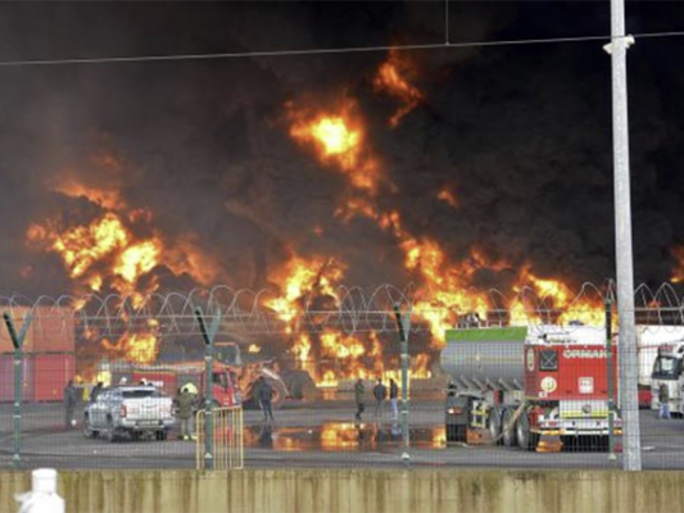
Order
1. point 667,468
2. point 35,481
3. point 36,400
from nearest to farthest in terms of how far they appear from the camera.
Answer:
point 35,481 < point 667,468 < point 36,400

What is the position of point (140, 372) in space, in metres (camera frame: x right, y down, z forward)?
(-7.33, 4.22, 45.98)

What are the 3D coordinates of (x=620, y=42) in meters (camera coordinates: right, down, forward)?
(3.83, -2.94, 17.32)

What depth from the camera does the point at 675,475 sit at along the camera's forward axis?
14921mm

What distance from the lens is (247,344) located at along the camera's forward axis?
67180 millimetres

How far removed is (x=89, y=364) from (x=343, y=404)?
11185 mm

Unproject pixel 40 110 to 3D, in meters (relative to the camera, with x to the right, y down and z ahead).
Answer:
(-19.08, -9.22, 80.07)

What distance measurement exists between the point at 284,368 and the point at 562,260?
75.7 feet

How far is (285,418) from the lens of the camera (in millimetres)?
43897

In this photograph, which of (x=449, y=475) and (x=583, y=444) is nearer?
(x=449, y=475)

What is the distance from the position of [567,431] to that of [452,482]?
1337 centimetres

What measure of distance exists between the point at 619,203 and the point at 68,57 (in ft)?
221

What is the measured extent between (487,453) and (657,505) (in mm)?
12363

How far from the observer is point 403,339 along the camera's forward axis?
54.2ft

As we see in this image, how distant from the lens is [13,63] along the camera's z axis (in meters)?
77.1

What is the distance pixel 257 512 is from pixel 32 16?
69.6 meters

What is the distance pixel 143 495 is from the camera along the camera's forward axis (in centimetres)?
1531

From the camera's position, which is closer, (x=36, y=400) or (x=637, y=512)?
(x=637, y=512)

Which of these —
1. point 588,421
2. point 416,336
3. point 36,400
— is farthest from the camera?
point 416,336

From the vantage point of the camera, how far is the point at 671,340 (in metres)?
45.6

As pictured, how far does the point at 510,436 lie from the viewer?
29618 millimetres

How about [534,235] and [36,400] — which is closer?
[36,400]

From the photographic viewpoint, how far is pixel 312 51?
76.5m
